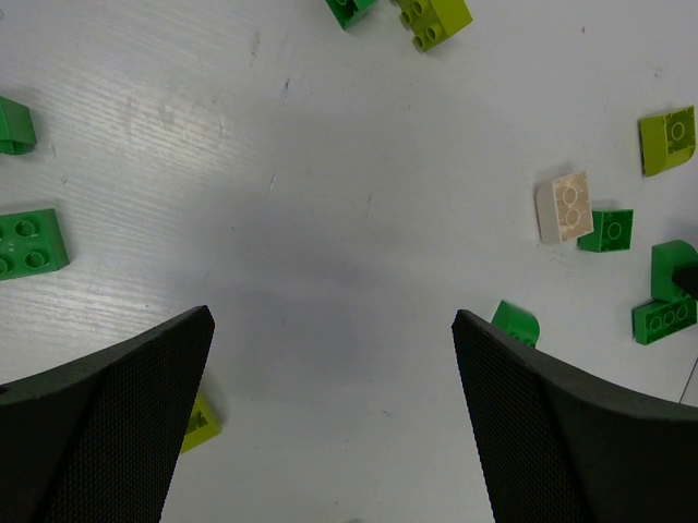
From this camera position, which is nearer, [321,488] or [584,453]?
[584,453]

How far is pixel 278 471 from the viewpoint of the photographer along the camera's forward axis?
0.965 ft

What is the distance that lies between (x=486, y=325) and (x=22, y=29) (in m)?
0.26

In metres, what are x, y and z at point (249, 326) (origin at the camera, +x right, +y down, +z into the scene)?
(-0.062, 0.039, 0.270)

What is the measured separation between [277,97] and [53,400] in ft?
0.71

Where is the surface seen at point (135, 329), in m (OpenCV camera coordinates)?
(-0.124, 0.038, 0.249)

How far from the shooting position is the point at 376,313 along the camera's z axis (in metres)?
0.29

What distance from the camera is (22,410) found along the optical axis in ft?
0.21

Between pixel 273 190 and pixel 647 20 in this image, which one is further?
pixel 647 20

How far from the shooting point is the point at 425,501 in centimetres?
33.9

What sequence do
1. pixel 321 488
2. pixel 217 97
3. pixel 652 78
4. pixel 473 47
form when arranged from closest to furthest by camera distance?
pixel 217 97
pixel 473 47
pixel 321 488
pixel 652 78

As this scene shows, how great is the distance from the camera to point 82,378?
0.274 ft

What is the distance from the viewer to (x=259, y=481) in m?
0.29

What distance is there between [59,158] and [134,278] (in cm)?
7.4

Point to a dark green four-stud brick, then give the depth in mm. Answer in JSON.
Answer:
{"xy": [31, 242], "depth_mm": 212}

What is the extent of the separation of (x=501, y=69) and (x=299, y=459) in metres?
0.30

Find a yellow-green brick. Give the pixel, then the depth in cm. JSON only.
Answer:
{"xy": [201, 421], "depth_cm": 25.5}

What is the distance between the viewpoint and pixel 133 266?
24.3 centimetres

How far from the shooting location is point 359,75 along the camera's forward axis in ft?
0.86
